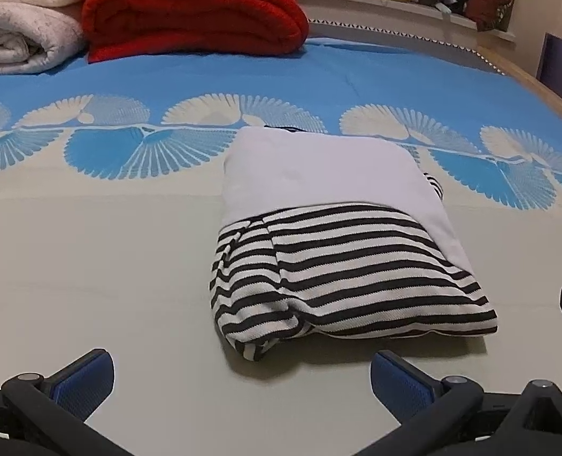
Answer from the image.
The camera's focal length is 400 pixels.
Query: Is there a folded black-and-white striped garment in this image? Answer in JSON.
Result: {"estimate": true}
Query: How distant is the bed sheet seen at (15, 264) from the surface at (297, 277)? (in cm) Round it. Answer in JSON.
Result: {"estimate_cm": 30}
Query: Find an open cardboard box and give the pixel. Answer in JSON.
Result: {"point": null}
